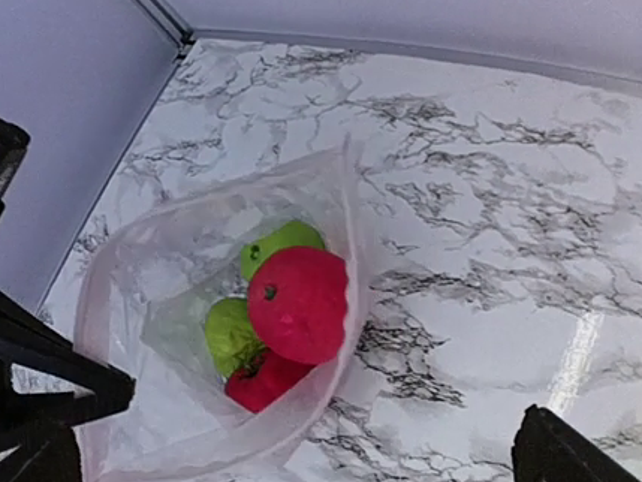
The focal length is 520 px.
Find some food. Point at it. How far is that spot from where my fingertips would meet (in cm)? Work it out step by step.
Where the fingertips would meet: pixel (294, 455), depth ≈ 9.4 cm
Food: pixel (298, 288), depth ≈ 31.3 cm
Forward = object depth - fingertip depth = 31.3 - 9.4 = 21.9 cm
Right of the fingertips ≈ 0.5 cm
Down from the fingertips ≈ 0.6 cm
Straight-line distance = √(forward² + right² + down²) = √(21.9² + 0.5² + 0.6²) = 21.9 cm
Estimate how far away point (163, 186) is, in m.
0.648
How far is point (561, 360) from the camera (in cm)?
35.0
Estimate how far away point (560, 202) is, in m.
0.406
